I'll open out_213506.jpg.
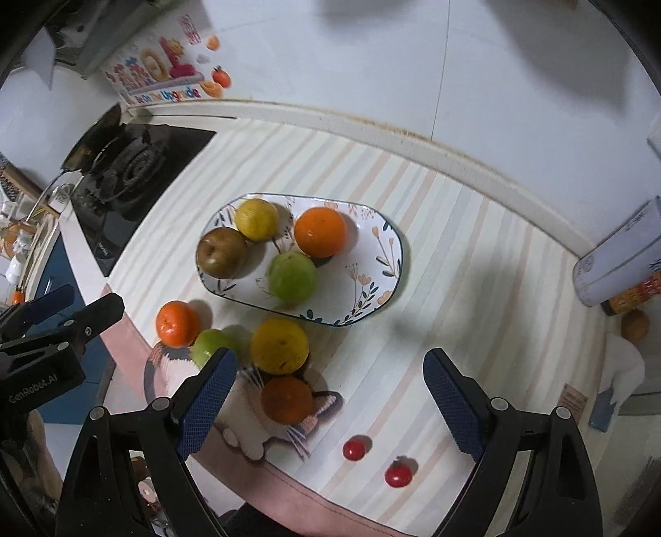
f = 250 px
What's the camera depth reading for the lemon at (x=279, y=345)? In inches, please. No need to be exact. 9 inches
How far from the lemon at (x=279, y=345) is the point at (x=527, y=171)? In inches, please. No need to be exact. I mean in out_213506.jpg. 15 inches
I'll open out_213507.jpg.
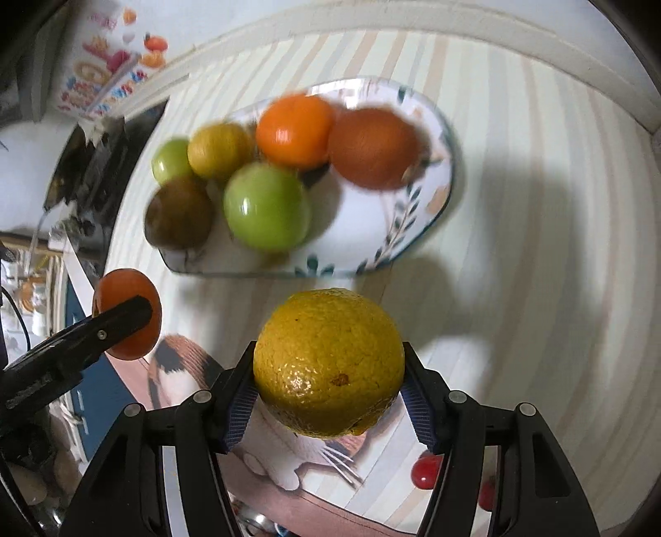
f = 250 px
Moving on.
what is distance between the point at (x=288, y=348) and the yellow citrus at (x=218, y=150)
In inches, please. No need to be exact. 6 inches
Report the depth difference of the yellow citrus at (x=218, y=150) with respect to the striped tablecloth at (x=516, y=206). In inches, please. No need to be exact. 1 inch
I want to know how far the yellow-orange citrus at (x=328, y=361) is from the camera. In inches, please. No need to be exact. 3 inches
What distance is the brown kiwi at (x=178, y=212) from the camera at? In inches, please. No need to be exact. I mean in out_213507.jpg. 6 inches
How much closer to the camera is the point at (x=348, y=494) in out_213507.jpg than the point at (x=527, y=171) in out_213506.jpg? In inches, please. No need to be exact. 4 inches
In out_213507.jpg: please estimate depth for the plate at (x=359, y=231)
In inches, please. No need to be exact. 6 inches
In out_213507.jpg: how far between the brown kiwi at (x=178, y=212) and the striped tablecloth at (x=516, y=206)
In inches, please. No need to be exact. 9 inches
